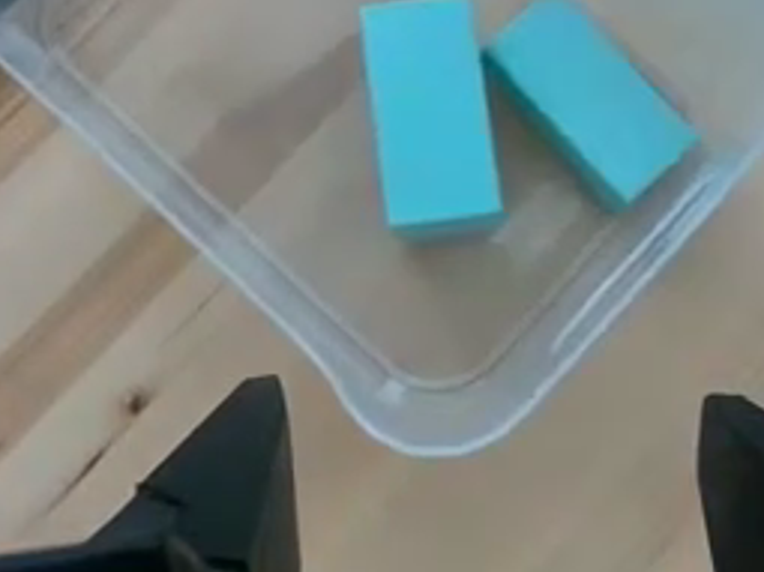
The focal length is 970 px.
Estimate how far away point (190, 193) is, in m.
0.29
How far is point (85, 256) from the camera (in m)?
0.28
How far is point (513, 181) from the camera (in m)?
0.29
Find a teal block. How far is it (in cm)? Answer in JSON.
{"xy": [588, 100], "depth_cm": 27.5}
